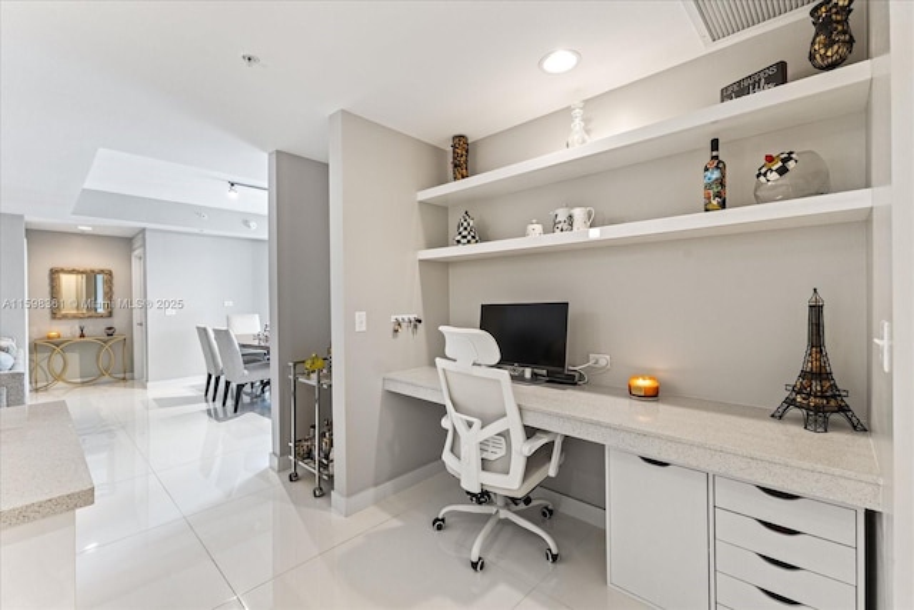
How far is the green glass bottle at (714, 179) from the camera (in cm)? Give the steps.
Edge pixels: (715, 138), (714, 210)
Real size ≈ 31.4 cm
Apparent size = √((715 − 714)² + (210 − 138)²) = 72 px
Focal length ≈ 410 px
Distance = focal length × real size / apparent size = 410 × 31.4 / 72 = 178.8 cm
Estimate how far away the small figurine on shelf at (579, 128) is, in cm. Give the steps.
Edge pixels: (582, 102), (576, 146)
Real size ≈ 25.5 cm
Apparent size = √((582 − 576)² + (146 − 102)²) = 44 px
Distance = focal length × real size / apparent size = 410 × 25.5 / 44 = 237.6 cm
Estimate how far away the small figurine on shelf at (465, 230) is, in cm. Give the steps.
Edge pixels: (466, 210), (466, 245)
Real size ≈ 23.7 cm
Apparent size = 245 − 210 = 35 px
Distance = focal length × real size / apparent size = 410 × 23.7 / 35 = 277.6 cm
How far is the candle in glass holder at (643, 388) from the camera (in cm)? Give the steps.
Edge pixels: (627, 386), (660, 386)
Real size ≈ 15.8 cm
Apparent size = 660 − 627 = 33 px
Distance = focal length × real size / apparent size = 410 × 15.8 / 33 = 196.3 cm
